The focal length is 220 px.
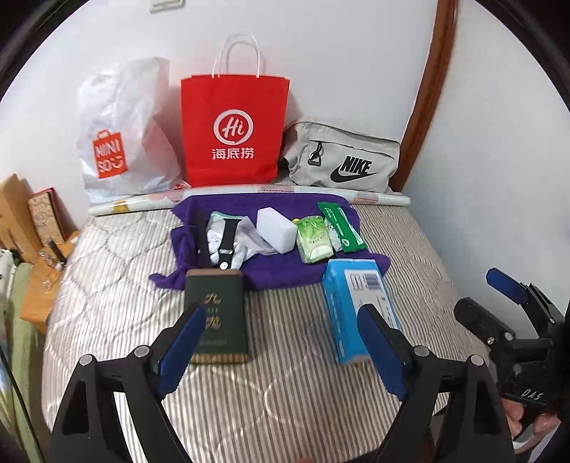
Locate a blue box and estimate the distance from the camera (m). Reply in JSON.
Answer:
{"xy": [345, 308], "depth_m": 0.282}

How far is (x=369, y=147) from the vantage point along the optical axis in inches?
20.18

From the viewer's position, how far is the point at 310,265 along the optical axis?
1.142ft

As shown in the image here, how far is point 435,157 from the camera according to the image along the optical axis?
560 mm

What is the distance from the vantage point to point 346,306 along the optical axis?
0.284 metres

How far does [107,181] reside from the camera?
0.346m

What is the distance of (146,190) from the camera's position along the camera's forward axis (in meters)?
0.407

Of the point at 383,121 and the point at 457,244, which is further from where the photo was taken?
the point at 383,121

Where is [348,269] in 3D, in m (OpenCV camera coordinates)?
(0.103, 0.035, 0.327)

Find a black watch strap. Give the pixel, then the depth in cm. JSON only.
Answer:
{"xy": [228, 239], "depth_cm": 34.6}

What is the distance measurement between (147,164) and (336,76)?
0.531m

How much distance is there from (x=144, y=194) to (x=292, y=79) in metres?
0.466

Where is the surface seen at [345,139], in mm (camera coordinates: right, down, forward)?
(161, -272, 492)

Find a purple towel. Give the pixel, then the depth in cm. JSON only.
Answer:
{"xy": [285, 265], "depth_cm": 35.2}

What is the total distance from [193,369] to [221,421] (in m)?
0.081

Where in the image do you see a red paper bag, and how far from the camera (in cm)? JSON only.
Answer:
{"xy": [232, 132], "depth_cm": 42.1}

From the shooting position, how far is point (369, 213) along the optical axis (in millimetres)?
546

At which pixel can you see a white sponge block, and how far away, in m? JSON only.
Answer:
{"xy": [276, 230], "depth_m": 0.370}

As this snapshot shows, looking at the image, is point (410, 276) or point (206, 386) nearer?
point (206, 386)

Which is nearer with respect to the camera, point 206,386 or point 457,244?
point 206,386

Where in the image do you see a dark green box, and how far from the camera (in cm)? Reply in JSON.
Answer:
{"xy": [216, 317], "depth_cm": 24.1}

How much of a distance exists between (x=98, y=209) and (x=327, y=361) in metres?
0.567

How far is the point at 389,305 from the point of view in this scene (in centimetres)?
29.1
